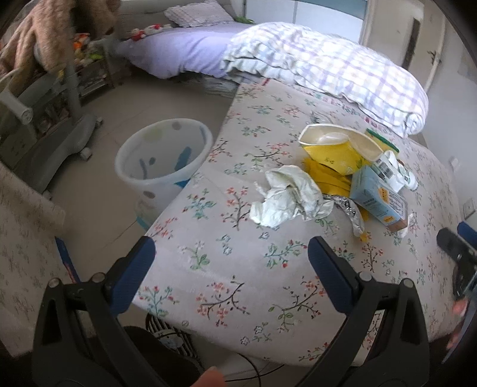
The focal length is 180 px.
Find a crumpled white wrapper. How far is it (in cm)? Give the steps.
Pixel: (286, 196)
Opposite edges: (282, 166), (293, 218)
Size in pixels = sqrt((293 - 282)^2 + (218 - 166)^2) = 53 px
True size: about 6.6 cm
Distance from the camera = focal length * true size / size in pixels = 180 * 6.6 / 53 = 22.4 cm
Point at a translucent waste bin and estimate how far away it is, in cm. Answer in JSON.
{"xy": [164, 161], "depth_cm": 42.4}
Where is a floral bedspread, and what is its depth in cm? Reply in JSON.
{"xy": [238, 277], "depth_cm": 18.0}
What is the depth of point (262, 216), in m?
0.208
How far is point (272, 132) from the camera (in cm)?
32.1
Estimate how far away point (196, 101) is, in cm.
96.8
